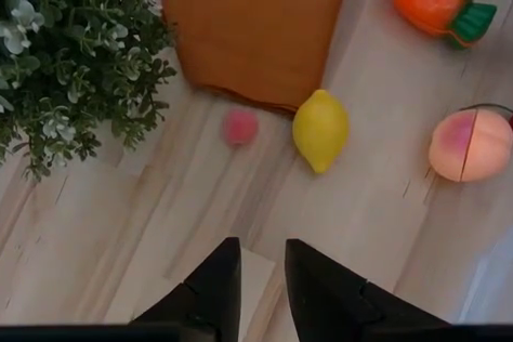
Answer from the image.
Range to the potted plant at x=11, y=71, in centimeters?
Depth: 15.2 centimeters.
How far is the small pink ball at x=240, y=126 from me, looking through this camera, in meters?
0.286 meters from the camera.
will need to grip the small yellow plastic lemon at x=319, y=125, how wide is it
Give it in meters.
Approximately 0.046 meters.
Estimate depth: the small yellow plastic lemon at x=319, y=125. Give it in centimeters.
It's about 26.1 centimeters away.
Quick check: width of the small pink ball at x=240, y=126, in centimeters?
2.8 centimeters or so.
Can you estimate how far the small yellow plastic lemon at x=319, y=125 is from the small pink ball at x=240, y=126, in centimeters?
roughly 6.3 centimeters
